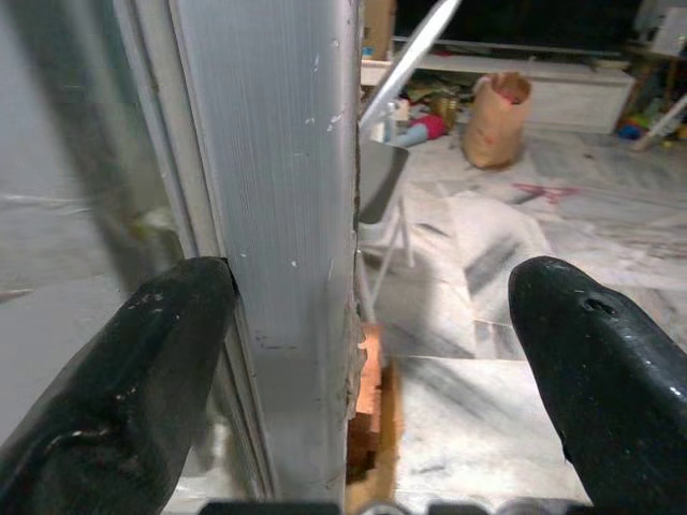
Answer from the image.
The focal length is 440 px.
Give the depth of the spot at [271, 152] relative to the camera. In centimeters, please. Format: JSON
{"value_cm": 8.4}
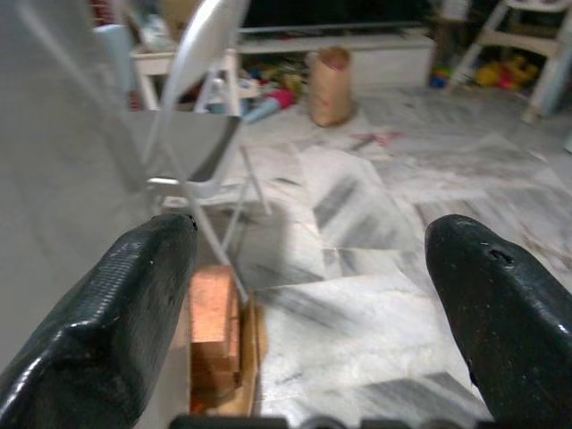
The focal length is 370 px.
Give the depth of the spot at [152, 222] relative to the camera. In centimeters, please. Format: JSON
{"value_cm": 8.6}
